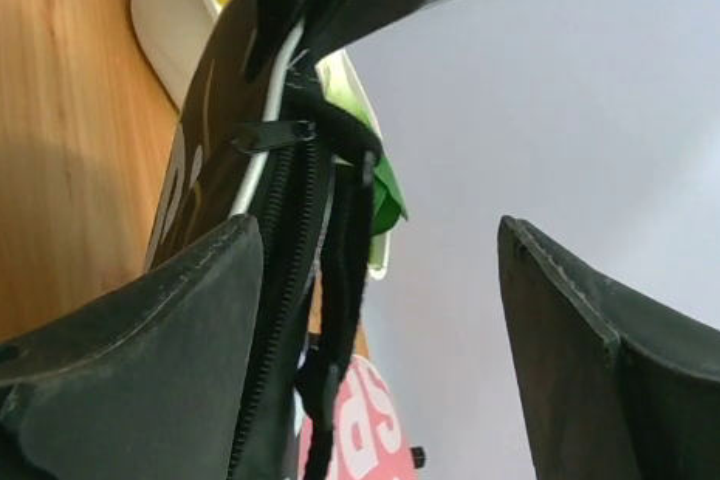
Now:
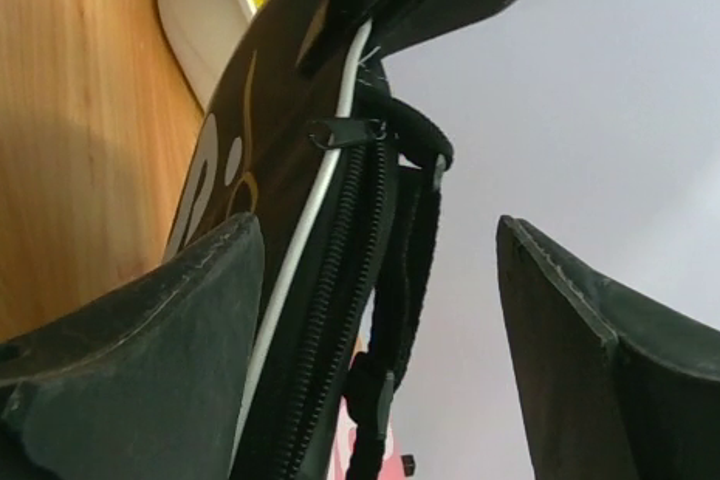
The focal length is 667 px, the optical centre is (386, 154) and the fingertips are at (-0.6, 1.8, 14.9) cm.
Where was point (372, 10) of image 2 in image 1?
[299, 14]
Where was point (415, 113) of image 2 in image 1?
[343, 113]
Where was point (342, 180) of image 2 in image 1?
[270, 182]
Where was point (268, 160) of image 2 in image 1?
[209, 167]
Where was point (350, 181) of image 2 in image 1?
[278, 183]
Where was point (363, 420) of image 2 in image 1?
[313, 412]
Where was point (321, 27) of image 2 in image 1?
[256, 34]
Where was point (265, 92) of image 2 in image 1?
[219, 99]
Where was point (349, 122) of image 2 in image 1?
[275, 125]
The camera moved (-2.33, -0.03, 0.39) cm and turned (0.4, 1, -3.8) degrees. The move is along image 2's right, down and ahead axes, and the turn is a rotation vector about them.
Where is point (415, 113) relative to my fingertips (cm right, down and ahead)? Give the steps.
Same point in image 1: (343, 113)
Lens distortion: small
With the camera's turn undone = (343, 113) rotated by (-0.4, -1, 3.8) degrees = (334, 114)
Shift in x = 334 - 415 = -81 px
Pixels from centre = 334 - 386 = -52 px
Depth = (focal length · move right - pixels from centre · move ahead) / shift = (667 · (-2.33) - (-52) · 0.39) / (-81) = (-1554.11 - (-20.28)) / (-81) = -1533.83 / (-81) = 18.9 cm
Right of the camera = (x - centre x) · depth / focal length = (415 - 386) · 18.9 / 667 = 0.8 cm
Down from the camera = (y - centre y) · depth / focal length = (113 - 154) · 18.9 / 667 = -1.2 cm
From the fingertips = (right, down, depth) - fingertips = (0.8, -1.2, 18.9) - (-0.6, 1.8, 14.9) = (1.4, -3.0, 4.0) cm
Between the fingers? no
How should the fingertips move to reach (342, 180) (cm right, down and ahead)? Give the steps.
Same point in image 1: (270, 182)
Lens distortion: small
With the camera's turn undone = (270, 182) rotated by (-0.4, -1, 3.8) degrees = (256, 179)
Shift in x = 256 - 342 = -86 px
Pixels from centre = 256 - 386 = -130 px
Depth = (focal length · move right - pixels from centre · move ahead) / shift = (667 · (-2.33) - (-130) · 0.39) / (-86) = (-1554.11 - (-50.7)) / (-86) = -1503.41 / (-86) = 17.5 cm
Right of the camera = (x - centre x) · depth / focal length = (342 - 386) · 17.5 / 667 = -1.2 cm
Down from the camera = (y - centre y) · depth / focal length = (180 - 154) · 17.5 / 667 = 0.7 cm
From the fingertips = (right, down, depth) - fingertips = (-1.2, 0.7, 17.5) - (-0.6, 1.8, 14.9) = (-0.6, -1.1, 2.6) cm
Between the fingers? no
